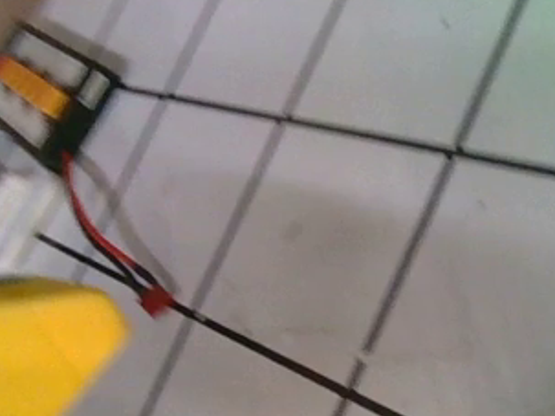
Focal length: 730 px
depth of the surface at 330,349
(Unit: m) 0.277 metres.
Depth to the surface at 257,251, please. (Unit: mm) 325 millimetres.
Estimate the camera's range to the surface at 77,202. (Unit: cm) 40.1 centimetres.
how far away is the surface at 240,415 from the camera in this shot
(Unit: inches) 11.5 inches.
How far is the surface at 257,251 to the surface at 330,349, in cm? 6.6 centimetres.
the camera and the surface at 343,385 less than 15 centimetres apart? No.
